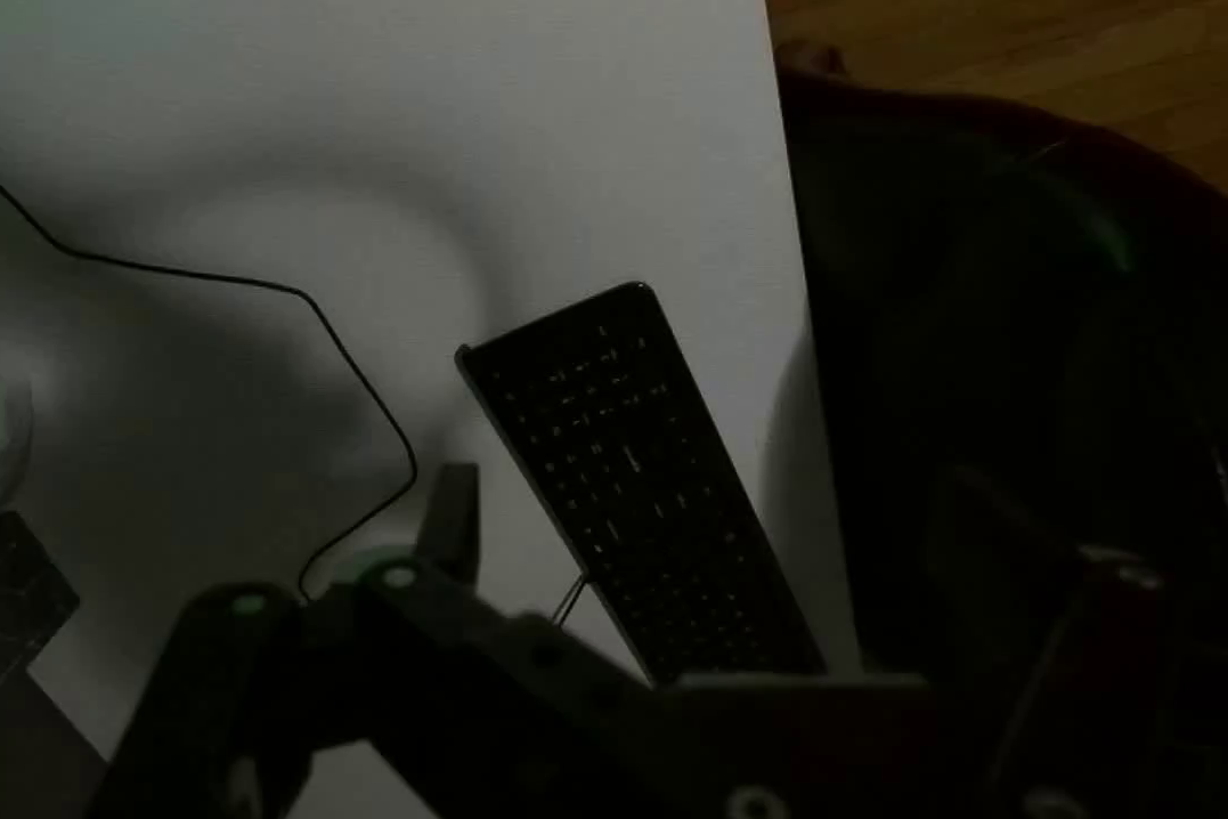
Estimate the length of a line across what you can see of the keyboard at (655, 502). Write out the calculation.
Physical span ≈ 14.1 cm
Opposite edges: (566, 543), (734, 466)
Span in the image = √((734 - 566)² + (543 - 466)²) = 185 px
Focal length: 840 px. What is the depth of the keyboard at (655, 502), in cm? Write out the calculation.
Depth = focal length · physical span / span in the image = 840 · 14.1 / 185 = 64.0 cm
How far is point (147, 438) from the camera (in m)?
0.664
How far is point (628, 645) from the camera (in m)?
0.717
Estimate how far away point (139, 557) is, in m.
0.741
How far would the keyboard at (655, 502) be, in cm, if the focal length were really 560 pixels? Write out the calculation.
Depth = focal length · physical span / span in the image = 560 · 14.1 / 185 = 42.7 cm
